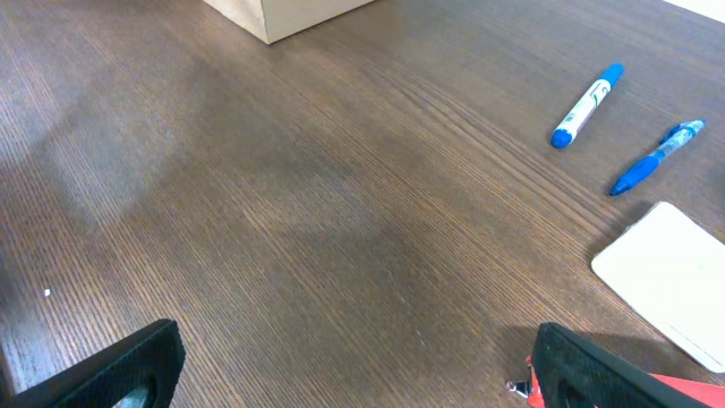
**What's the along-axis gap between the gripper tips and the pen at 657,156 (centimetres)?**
20.2

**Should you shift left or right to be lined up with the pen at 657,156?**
right

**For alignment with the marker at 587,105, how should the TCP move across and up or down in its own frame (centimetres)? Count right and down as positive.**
19.3, -1.7

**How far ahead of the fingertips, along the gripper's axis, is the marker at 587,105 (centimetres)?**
24.7

